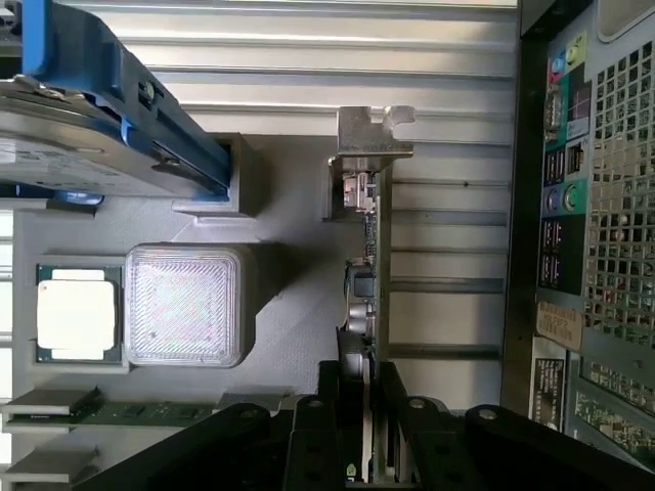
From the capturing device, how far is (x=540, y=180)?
0.213m

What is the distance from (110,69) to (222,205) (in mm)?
110

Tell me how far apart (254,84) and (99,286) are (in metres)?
0.143

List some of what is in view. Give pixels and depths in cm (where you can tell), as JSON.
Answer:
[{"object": "gpu", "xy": [370, 267]}, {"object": "memory stick", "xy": [134, 412], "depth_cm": 21.9}, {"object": "grey parts holder", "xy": [277, 205], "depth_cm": 22.9}, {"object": "square silver CPU", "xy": [74, 313], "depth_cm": 21.5}, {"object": "clear square cover", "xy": [183, 304]}]

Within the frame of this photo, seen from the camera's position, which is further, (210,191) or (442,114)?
(442,114)

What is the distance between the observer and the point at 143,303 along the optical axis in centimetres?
8.9

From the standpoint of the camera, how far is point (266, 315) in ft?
0.753

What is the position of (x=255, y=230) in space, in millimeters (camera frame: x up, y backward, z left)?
(11, -230, 41)

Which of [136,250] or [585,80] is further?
[585,80]

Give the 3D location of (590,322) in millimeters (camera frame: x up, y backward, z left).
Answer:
(-31, -171, -113)

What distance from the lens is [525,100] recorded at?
213 mm

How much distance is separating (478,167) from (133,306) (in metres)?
0.205

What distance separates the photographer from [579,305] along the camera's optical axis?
0.587ft

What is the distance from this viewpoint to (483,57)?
232mm

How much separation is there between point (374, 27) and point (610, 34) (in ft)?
0.392

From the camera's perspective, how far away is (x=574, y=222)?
185 mm

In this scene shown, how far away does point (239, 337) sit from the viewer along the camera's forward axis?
0.091 m

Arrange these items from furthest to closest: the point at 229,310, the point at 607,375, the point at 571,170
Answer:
1. the point at 571,170
2. the point at 607,375
3. the point at 229,310
